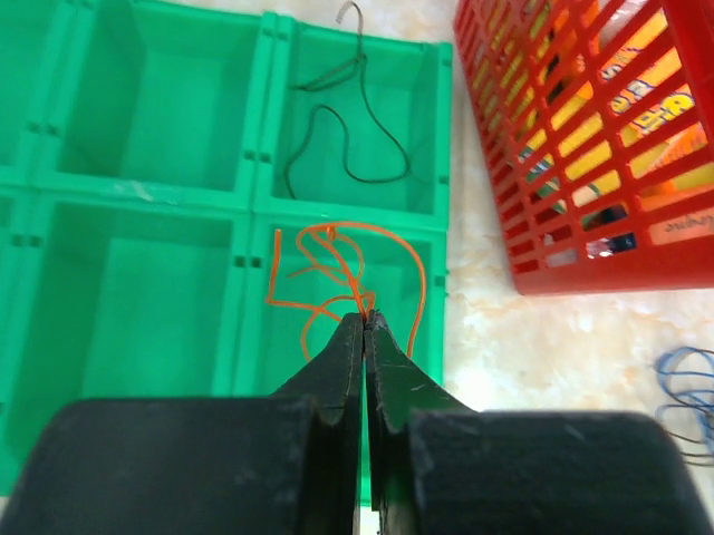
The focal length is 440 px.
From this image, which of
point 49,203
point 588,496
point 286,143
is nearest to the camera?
point 588,496

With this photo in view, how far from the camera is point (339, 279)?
0.333 m

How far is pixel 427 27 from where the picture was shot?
0.395 metres

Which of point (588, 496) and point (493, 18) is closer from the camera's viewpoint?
point (588, 496)

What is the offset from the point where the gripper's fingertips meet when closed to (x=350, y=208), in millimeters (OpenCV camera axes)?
(-8, -55, 114)

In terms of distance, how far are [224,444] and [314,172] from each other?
33.0cm

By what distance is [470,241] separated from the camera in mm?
359

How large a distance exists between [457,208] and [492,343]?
0.113 meters

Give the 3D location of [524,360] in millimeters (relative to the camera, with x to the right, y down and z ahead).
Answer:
(129, 74, 347)

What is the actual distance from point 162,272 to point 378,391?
281 millimetres

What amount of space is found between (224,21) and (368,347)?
311mm

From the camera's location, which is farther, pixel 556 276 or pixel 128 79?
pixel 128 79

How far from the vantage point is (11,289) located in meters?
0.232

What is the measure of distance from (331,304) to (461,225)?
0.126 metres

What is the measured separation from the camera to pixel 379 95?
370mm

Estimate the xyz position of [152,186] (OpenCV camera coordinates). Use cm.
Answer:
(-12.0, -4.7, 24.7)

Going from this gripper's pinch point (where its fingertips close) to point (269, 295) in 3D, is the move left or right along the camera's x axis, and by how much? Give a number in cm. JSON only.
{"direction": "left", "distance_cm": 5.7}

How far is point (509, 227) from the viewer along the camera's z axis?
1.100 ft

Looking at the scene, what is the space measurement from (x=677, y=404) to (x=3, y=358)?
1.552 ft

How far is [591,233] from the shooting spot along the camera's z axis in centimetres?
23.4

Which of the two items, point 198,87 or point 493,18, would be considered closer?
point 493,18

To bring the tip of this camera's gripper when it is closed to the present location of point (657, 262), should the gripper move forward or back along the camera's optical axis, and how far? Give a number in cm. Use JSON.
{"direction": "forward", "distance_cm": 4.2}

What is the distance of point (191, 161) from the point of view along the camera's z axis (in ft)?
1.102

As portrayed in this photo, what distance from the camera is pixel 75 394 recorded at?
28.4cm

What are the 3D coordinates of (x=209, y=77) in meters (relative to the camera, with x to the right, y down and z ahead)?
(-0.125, -0.155, 0.351)

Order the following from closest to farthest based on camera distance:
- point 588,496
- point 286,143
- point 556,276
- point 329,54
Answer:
point 588,496 < point 556,276 < point 286,143 < point 329,54

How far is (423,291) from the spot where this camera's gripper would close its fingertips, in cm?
12.6
